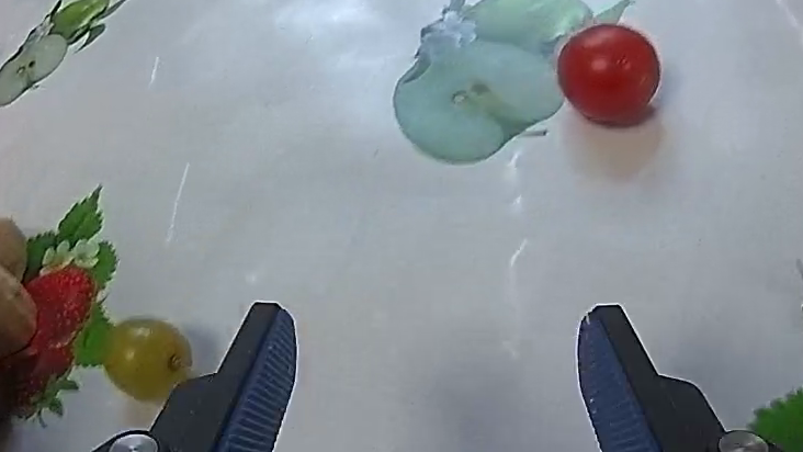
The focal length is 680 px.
width of the red tomato at (607, 66)?
1.3 inches wide.
